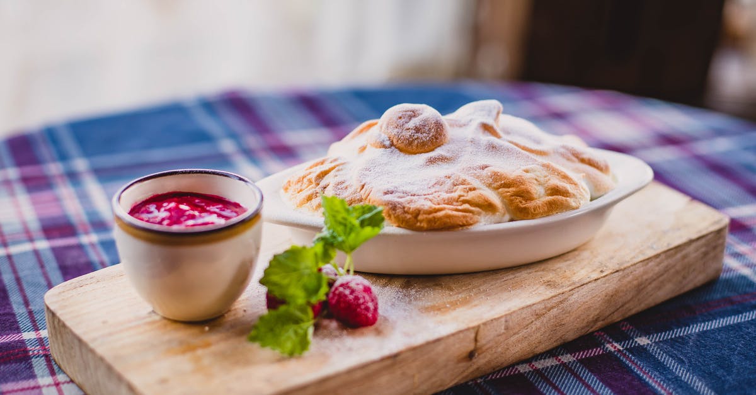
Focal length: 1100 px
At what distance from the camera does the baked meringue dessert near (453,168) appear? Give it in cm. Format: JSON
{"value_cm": 52.6}
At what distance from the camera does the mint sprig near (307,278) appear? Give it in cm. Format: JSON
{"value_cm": 46.8}
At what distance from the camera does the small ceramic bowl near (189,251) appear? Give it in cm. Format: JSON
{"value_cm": 45.4}
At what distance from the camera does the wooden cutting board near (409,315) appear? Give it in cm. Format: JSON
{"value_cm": 48.6}
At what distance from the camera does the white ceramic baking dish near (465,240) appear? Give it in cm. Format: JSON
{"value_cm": 50.8}
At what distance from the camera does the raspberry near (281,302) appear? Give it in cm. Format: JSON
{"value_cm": 47.6}
